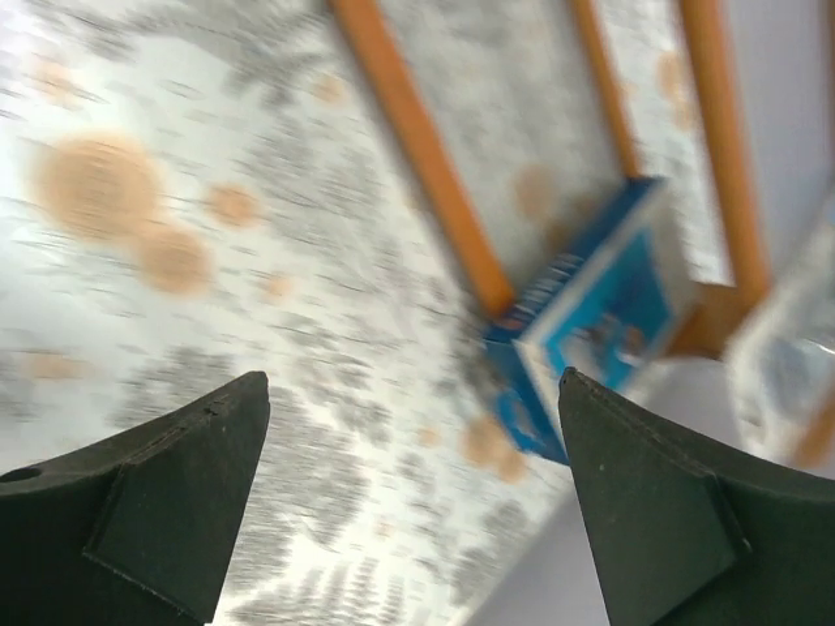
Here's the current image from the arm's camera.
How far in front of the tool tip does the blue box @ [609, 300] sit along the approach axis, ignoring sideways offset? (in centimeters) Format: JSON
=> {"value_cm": 14.8}
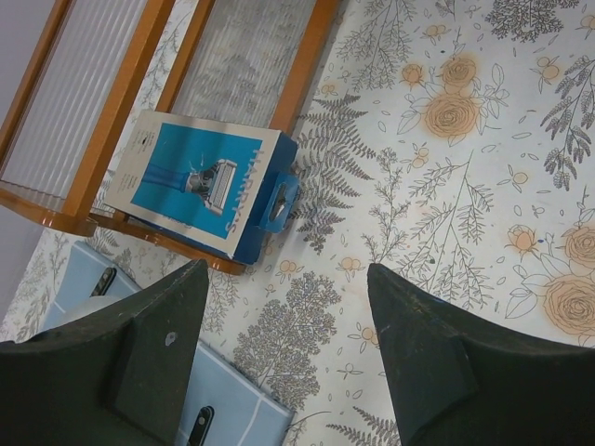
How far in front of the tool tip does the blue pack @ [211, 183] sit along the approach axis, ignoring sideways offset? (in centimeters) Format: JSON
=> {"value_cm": 15.8}
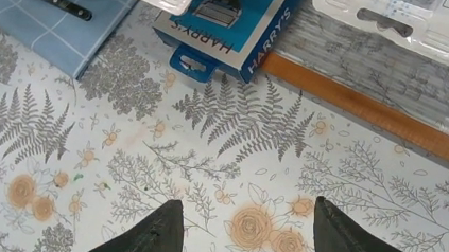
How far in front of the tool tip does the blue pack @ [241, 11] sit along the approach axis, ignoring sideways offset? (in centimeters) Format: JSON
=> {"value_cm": 28.8}
